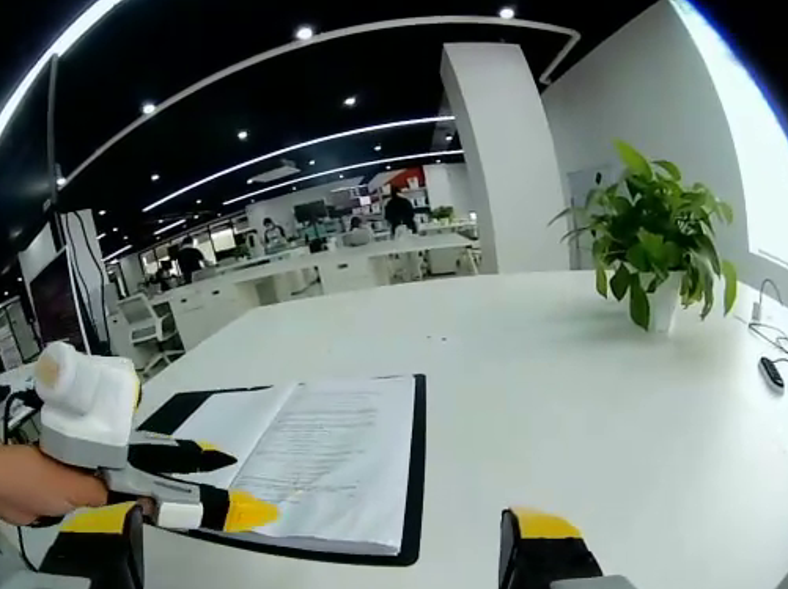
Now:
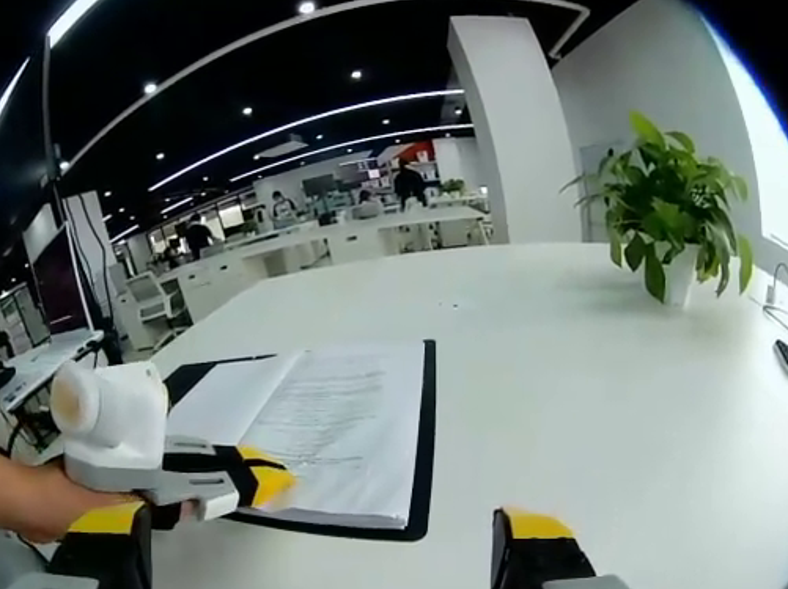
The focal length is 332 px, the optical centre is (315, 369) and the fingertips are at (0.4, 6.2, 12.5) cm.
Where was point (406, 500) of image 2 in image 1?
[399, 528]
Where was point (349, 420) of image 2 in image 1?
[344, 451]
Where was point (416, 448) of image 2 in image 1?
[407, 479]
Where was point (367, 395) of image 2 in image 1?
[360, 428]
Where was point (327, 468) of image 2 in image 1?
[323, 496]
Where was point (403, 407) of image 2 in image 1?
[395, 440]
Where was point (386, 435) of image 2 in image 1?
[379, 467]
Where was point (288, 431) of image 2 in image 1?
[284, 460]
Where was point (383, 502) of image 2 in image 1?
[377, 529]
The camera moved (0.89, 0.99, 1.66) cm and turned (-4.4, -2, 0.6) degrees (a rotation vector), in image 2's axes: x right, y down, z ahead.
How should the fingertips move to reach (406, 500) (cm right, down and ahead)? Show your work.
Match in image 1: (399, 528)
Lens distortion: too large to triangulate
Depth by eye ≈ 22.7 cm
Right of the camera ≈ 6.8 cm
Down from the camera ≈ 9.7 cm
From the fingertips = (right, down, depth) - fingertips = (6.8, 9.7, 22.7) - (0.4, 6.2, 12.5) = (6.4, 3.5, 10.2) cm
Would closing now pinch that exact spot? no
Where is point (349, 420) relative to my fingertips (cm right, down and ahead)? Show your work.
Match in image 1: (344, 451)
Lens distortion: small
With the camera's turn undone = (344, 451) rotated by (4.4, 2, -0.6) degrees = (356, 424)
Shift in x = 356 - 349 = 7 px, too small to triangulate
Depth by eye ≈ 33.2 cm
Right of the camera = (x - centre x) × depth / focal length = (349 - 315) × 33.2 / 332 = 3.4 cm
Down from the camera = (y - centre y) × depth / focal length = (420 - 369) × 33.2 / 332 = 5.1 cm
From the fingertips = (right, down, depth) - fingertips = (3.4, 5.1, 33.2) - (0.4, 6.2, 12.5) = (3.0, -1.1, 20.7) cm
Would closing now pinch that exact spot? no
